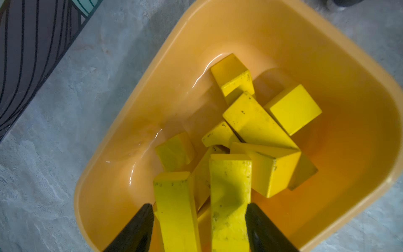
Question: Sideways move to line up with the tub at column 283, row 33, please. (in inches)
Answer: 2.6 right

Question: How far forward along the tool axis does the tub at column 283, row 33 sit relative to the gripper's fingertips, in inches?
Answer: 2.7

